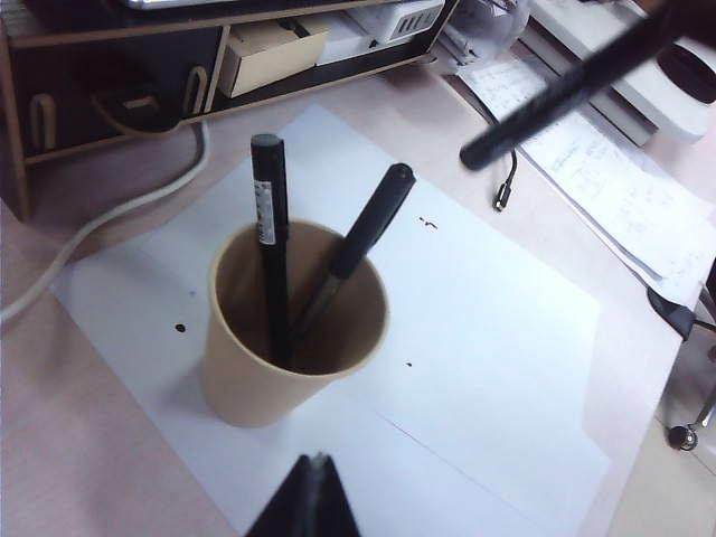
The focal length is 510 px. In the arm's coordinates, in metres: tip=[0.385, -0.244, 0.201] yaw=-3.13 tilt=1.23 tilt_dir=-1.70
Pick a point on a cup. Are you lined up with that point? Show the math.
Cup: pixel (293, 337)
Going straight down, the gripper lands: below the image
Gap right in the image ≈ 0.016 m
Gap up in the image ≈ 0.101 m
Image right, in the arm's axes = (cos(yaw), sin(yaw)) = (cos(-3.13), sin(-3.13)) = (-1.000, -0.012)
Image up, in the arm's axes = (-sin(yaw), cos(yaw)) = (0.012, -1.000)
Move = gap right × image right + gap up × image up = 0.016 × (-1.000, -0.012) + 0.101 × (0.012, -1.000) = (-0.015, -0.101) m
Goal = tip + move = (0.385, -0.244) + (-0.015, -0.101) = (0.370, -0.345) m
Distance to move = √((-0.015)² + (-0.101)²) = 0.102 m
Lined up (within 0.02 m)? 0.102 ≥ 0.02, so no
